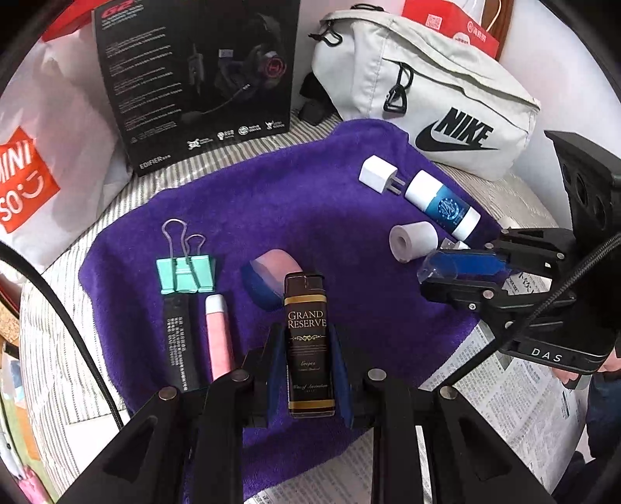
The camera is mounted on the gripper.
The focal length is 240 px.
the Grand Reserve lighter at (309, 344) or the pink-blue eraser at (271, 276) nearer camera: the Grand Reserve lighter
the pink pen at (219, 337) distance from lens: 13.1 cm
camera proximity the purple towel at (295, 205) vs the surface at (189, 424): the surface at (189, 424)
